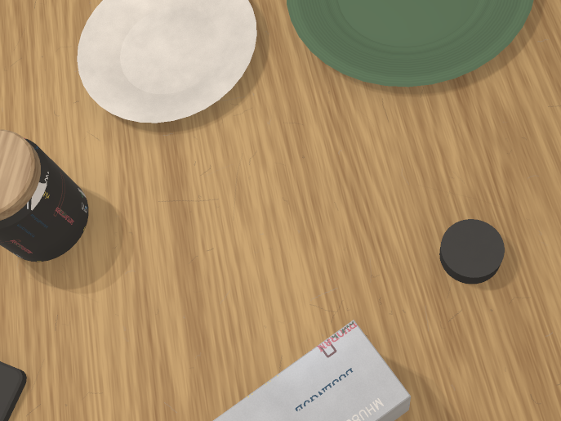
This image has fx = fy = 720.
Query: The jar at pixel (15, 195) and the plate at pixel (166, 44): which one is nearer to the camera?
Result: the jar
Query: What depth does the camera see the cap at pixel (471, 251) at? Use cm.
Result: 59.0 centimeters
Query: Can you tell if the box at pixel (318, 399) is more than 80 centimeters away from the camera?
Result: no
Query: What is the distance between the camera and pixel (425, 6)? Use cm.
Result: 70.3 centimeters
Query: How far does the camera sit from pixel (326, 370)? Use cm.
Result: 50.8 centimeters
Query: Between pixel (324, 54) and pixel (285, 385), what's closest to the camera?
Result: pixel (285, 385)
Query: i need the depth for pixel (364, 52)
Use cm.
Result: 68.6 centimeters
